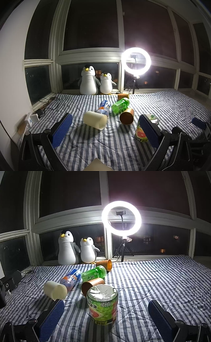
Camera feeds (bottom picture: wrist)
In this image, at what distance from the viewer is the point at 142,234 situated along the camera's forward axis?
850 mm

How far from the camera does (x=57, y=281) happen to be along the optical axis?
0.531 meters

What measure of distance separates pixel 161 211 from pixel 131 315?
873 mm

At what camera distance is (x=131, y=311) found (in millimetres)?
295

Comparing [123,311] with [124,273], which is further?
[124,273]

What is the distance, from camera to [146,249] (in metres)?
0.887

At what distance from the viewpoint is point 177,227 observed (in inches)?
31.71

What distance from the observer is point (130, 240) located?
2.603ft

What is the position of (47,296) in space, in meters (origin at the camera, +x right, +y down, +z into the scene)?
(-0.272, 0.175, 0.389)

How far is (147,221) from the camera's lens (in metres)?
0.776

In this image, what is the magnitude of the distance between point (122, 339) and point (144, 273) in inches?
16.81

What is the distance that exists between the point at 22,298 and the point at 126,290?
1.722 feet

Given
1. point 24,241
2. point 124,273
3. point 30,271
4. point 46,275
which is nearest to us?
point 124,273

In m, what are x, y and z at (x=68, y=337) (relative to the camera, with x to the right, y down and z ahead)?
(-0.104, 0.218, 0.200)

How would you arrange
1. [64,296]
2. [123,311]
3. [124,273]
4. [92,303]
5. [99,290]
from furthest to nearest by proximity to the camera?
1. [124,273]
2. [64,296]
3. [123,311]
4. [99,290]
5. [92,303]

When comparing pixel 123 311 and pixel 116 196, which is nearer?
pixel 123 311

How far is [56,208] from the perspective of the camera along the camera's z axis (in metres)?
0.773

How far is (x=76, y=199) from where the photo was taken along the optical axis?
0.755 m

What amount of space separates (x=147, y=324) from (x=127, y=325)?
59 mm

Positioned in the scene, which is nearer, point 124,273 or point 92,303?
point 92,303

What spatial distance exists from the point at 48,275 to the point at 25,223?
617 millimetres

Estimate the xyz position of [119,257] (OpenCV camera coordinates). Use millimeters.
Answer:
(117, 5, 849)

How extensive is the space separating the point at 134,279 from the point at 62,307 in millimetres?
466
